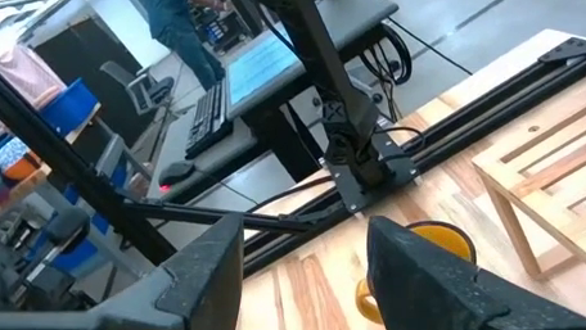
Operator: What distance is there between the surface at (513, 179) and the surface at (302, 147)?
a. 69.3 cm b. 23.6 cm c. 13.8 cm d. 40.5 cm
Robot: a. 69.3 cm
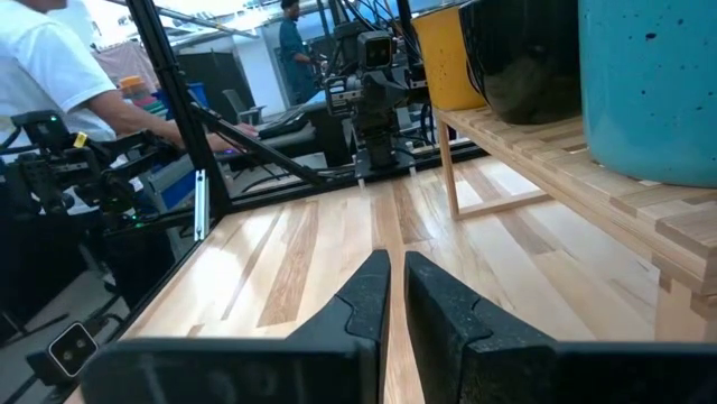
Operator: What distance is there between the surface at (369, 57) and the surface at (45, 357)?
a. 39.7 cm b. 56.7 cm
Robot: b. 56.7 cm
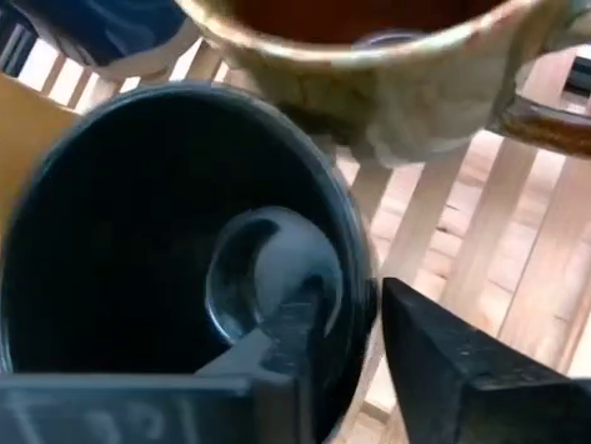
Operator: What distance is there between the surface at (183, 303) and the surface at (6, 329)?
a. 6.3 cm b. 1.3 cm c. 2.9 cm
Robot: a. 6.3 cm
